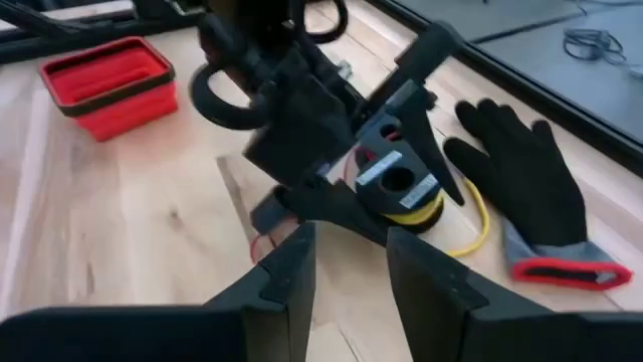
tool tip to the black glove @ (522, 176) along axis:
18.0 centimetres.
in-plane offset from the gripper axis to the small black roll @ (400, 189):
4.1 centimetres right / 2.5 centimetres down.
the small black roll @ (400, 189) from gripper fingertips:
11.7 centimetres.
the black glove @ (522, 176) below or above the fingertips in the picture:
Above.
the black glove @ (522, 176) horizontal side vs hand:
Right.
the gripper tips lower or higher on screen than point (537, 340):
Higher.
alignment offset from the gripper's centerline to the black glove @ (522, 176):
16.9 centimetres right / 4.1 centimetres down.
